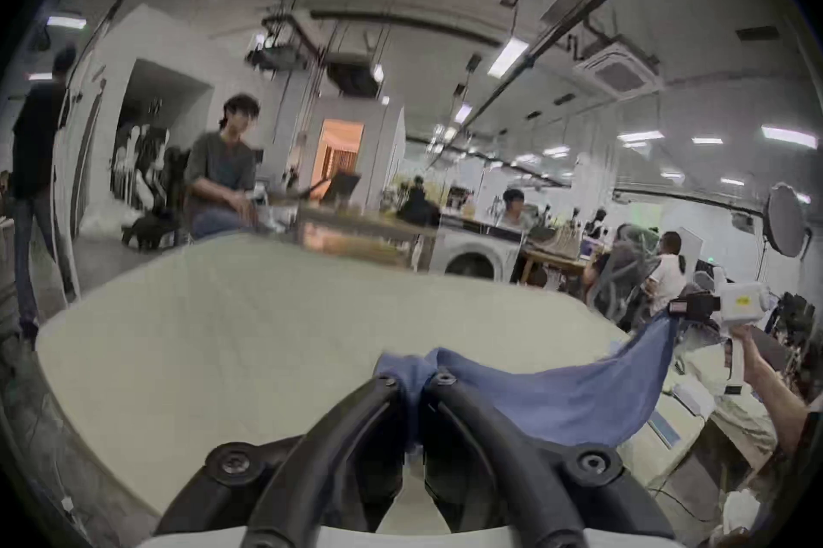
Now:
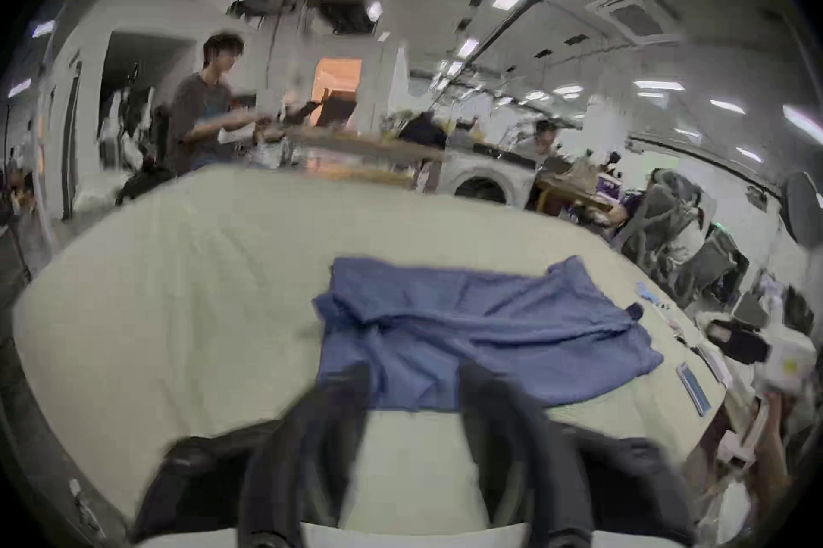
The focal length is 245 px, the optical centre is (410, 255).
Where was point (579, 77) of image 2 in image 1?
[566, 137]
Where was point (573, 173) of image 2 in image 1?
[556, 242]
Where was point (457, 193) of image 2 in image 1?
[448, 269]
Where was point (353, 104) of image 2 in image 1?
[356, 179]
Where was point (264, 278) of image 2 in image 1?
[294, 349]
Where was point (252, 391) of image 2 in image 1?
[297, 428]
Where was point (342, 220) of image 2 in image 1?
[349, 300]
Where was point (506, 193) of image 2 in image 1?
[494, 266]
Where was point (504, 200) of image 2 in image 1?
[491, 274]
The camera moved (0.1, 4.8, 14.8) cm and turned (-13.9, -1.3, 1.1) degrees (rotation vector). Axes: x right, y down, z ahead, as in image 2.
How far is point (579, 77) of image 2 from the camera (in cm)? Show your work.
In image 1: (566, 137)
Lens distortion: too large to triangulate
Depth ≈ 490.6 cm
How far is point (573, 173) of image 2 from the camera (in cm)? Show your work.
In image 1: (556, 242)
Lens distortion: too large to triangulate
Depth ≈ 146.3 cm
